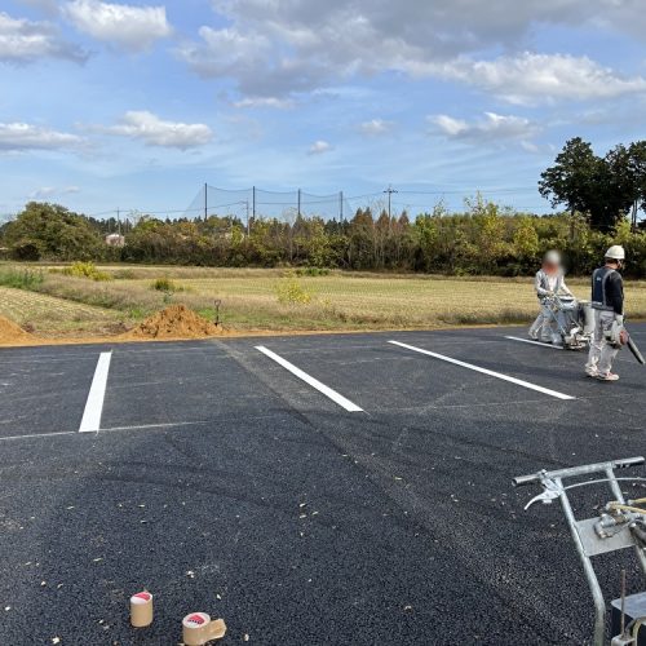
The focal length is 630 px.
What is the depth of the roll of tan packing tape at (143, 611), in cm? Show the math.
Endpoints: (141, 591), (141, 628)
True size ≈ 16.7 cm
Apparent size = 628 − 591 = 37 px
Depth = focal length × true size ÷ apparent size = 630 × 16.7 ÷ 37 = 284.4 cm
